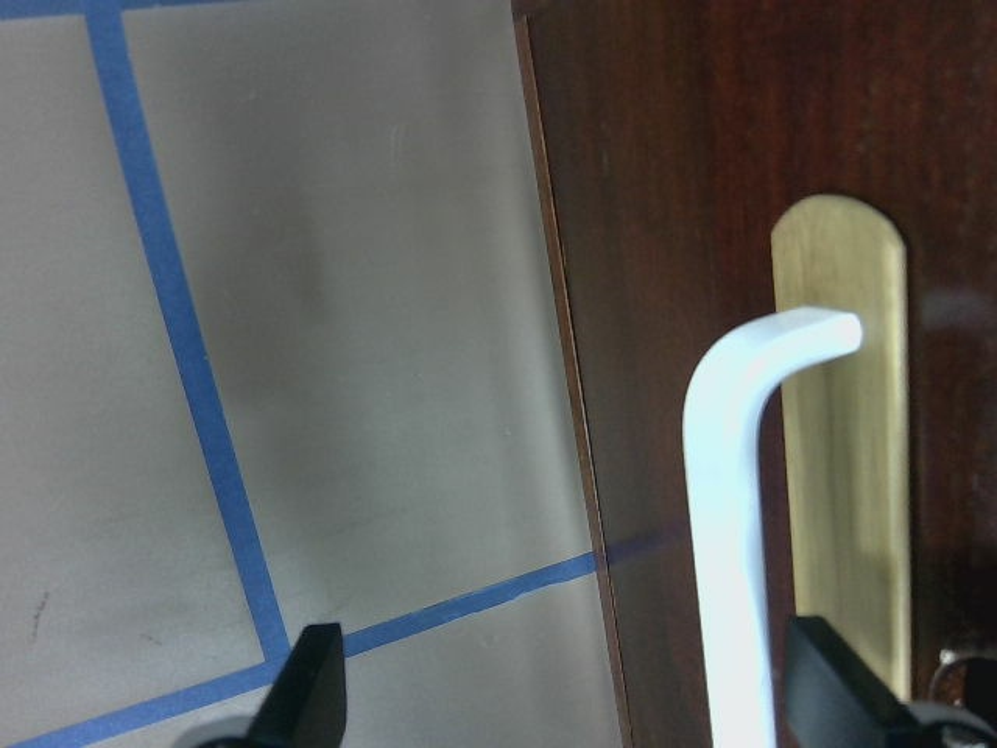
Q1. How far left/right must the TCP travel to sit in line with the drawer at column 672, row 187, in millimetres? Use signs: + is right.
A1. 31

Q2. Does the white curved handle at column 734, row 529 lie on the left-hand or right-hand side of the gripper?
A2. right

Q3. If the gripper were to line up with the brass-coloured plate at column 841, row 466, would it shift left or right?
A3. right

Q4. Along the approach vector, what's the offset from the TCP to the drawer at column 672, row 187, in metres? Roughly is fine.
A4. 0.04

